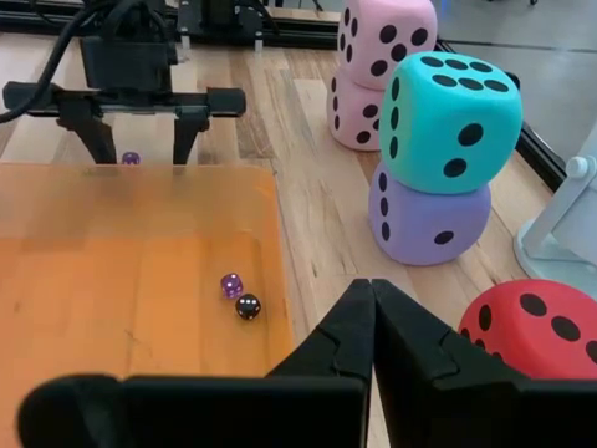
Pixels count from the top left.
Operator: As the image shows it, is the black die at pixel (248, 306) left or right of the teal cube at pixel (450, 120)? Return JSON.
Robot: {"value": "left"}
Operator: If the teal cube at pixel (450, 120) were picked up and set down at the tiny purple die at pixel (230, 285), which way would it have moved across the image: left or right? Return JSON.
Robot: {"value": "left"}
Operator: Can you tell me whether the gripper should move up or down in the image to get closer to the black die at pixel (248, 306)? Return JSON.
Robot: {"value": "down"}
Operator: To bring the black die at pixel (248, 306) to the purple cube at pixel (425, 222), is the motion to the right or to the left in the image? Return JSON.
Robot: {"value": "right"}
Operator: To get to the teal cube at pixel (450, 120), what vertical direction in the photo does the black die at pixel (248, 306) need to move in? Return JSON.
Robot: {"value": "up"}
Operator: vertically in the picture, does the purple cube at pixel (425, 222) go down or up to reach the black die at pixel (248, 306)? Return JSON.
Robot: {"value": "down"}
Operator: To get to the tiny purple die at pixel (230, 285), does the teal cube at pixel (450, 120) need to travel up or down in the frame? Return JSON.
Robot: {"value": "down"}
